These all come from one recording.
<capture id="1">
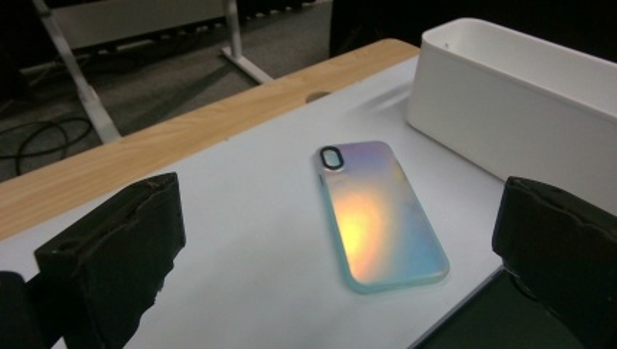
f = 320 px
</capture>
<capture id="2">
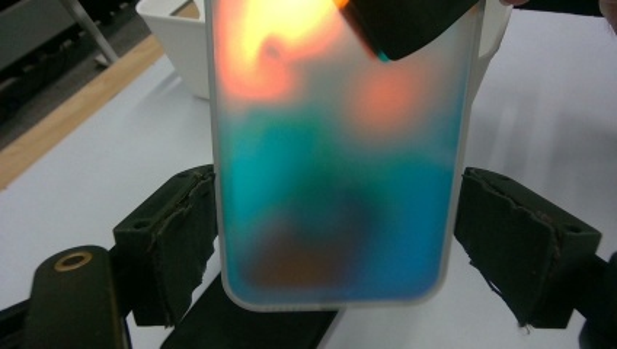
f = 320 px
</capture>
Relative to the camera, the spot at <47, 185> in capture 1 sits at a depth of 0.291m.
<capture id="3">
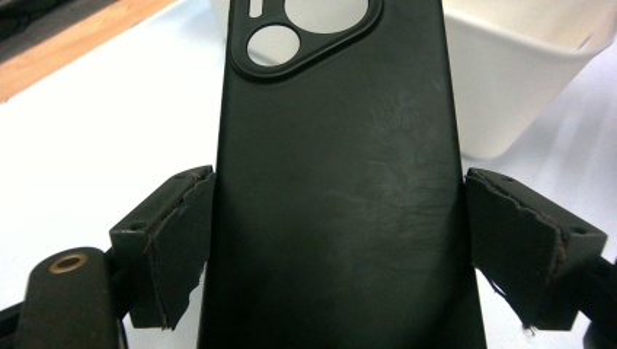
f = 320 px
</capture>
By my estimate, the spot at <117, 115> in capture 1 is 1.393m from the camera.
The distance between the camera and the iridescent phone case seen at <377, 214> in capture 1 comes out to 0.254m.
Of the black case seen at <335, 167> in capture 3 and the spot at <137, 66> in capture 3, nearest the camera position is the black case seen at <335, 167> in capture 3.
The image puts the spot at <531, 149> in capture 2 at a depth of 0.238m.
